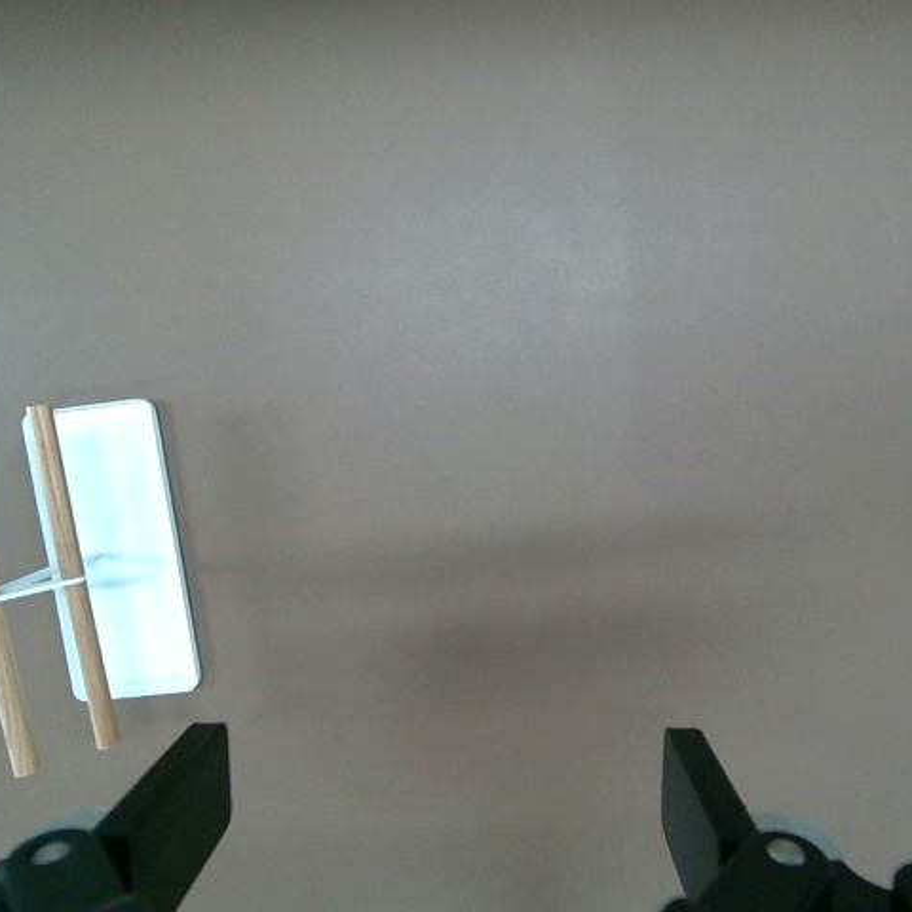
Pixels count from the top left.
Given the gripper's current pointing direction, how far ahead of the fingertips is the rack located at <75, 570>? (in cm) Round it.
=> 33 centimetres
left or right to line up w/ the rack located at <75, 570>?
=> Left
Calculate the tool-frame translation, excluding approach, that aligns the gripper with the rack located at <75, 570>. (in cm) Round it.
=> 28 centimetres to the left and 4 centimetres down
